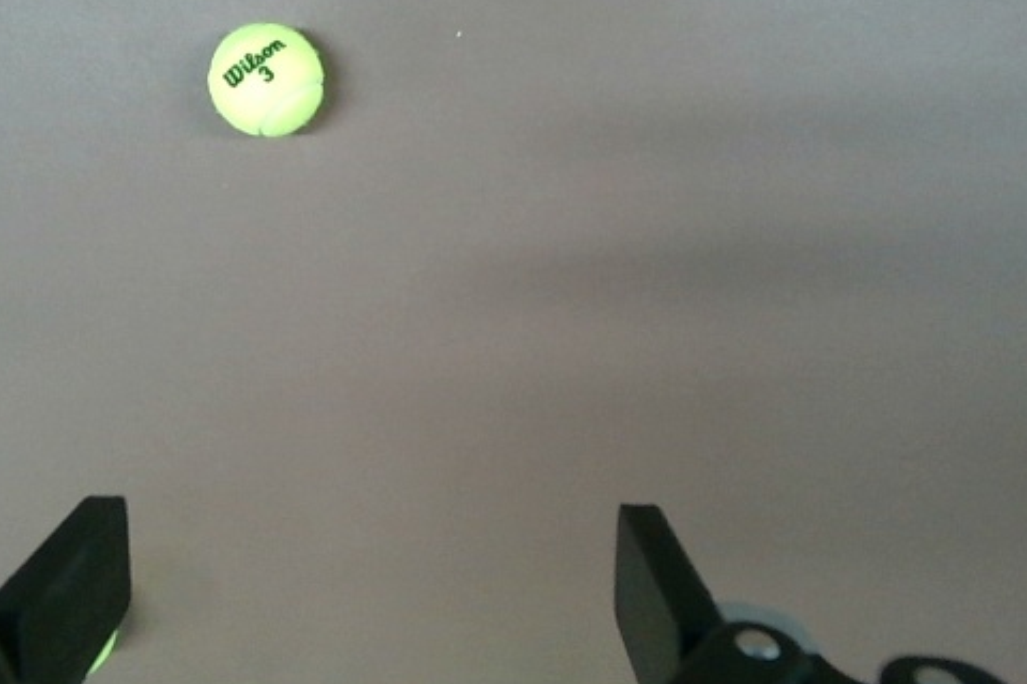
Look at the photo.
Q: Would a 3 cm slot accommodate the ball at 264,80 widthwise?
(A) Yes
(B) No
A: (B) No
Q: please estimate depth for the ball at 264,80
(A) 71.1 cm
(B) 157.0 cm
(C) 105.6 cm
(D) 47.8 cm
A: (D) 47.8 cm
